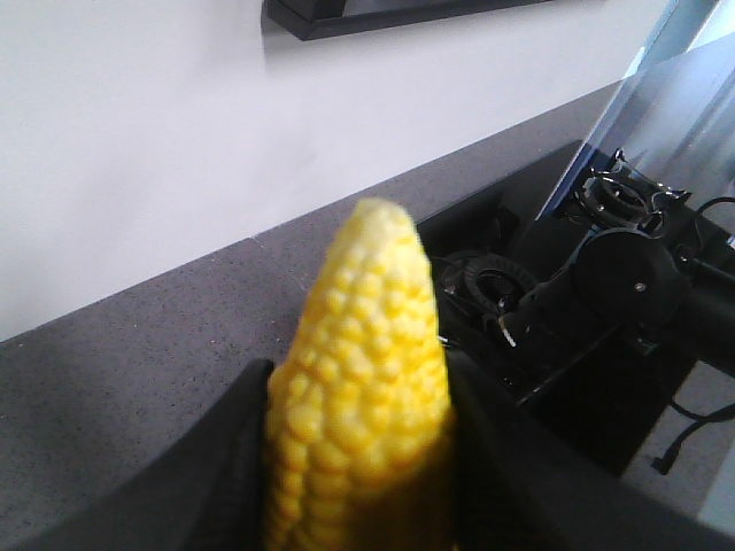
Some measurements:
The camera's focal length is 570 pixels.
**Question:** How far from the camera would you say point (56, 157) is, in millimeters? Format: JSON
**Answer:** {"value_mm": 481}

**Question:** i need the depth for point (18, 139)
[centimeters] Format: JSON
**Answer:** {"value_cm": 44.7}

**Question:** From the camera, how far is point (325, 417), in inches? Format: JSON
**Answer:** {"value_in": 3.7}

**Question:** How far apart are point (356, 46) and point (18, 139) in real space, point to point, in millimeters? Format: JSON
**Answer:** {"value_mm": 376}

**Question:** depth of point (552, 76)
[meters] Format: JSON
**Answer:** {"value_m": 1.177}

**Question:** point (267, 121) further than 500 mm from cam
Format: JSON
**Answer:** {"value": true}

